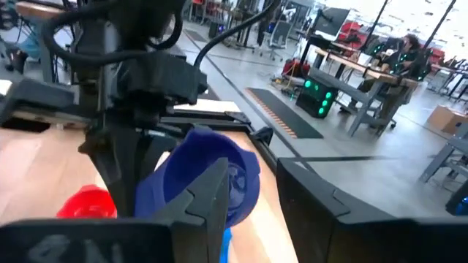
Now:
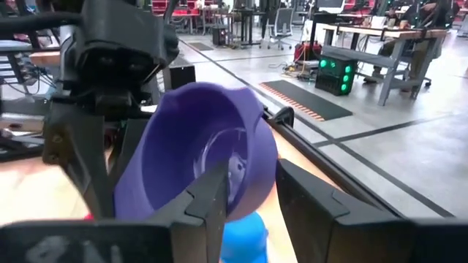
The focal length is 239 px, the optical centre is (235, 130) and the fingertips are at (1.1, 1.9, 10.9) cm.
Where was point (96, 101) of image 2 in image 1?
[134, 117]
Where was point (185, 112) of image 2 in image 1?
[202, 145]
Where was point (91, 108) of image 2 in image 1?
[126, 118]
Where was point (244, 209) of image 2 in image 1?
[239, 217]
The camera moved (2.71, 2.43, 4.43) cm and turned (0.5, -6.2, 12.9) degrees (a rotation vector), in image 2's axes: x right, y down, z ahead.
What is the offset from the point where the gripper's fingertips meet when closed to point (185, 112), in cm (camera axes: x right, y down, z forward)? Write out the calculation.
Same point in image 1: (202, 145)
Lens distortion: small
Without the rotation = (202, 145) rotated by (-0.5, 6.2, -12.9) degrees = (232, 151)
Parallax in x = 232 − 185 = 47 px
Pixels from centre = 232 − 235 = -3 px
Depth = (focal length × move right − pixels from centre × move ahead) ÷ parallax = (239 × 2.71 − (-3) × 4.43) ÷ 47 = (647.69 − (-13.29)) ÷ 47 = 660.98 ÷ 47 = 14.1 cm
Right of the camera = (x − centre x) × depth ÷ focal length = (185 − 235) × 14.1 ÷ 239 = -2.9 cm
Down from the camera = (y − centre y) × depth ÷ focal length = (112 − 130) × 14.1 ÷ 239 = -1.1 cm
Offset = (right, down, depth) − fingertips = (-2.9, -1.1, 14.1) − (1.1, 1.9, 10.9) = (-4.0, -3.0, 3.2) cm
Would closing now pinch that exact spot? no
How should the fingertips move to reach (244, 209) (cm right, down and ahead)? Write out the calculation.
Same point in image 1: (239, 217)
Lens distortion: small
Without the rotation = (239, 217) rotated by (-0.5, 6.2, -12.9) degrees = (285, 214)
Parallax in x = 285 − 244 = 41 px
Pixels from centre = 285 − 235 = 50 px
Depth = (focal length × move right − pixels from centre × move ahead) ÷ parallax = (239 × 2.71 − 50 × 4.43) ÷ 41 = (647.69 − 221.5) ÷ 41 = 426.19 ÷ 41 = 10.4 cm
Right of the camera = (x − centre x) × depth ÷ focal length = (244 − 235) × 10.4 ÷ 239 = 0.4 cm
Down from the camera = (y − centre y) × depth ÷ focal length = (209 − 130) × 10.4 ÷ 239 = 3.4 cm
Offset = (right, down, depth) − fingertips = (0.4, 3.4, 10.4) − (1.1, 1.9, 10.9) = (-0.7, 1.5, -0.5) cm
Would closing now pinch that exact spot? maybe
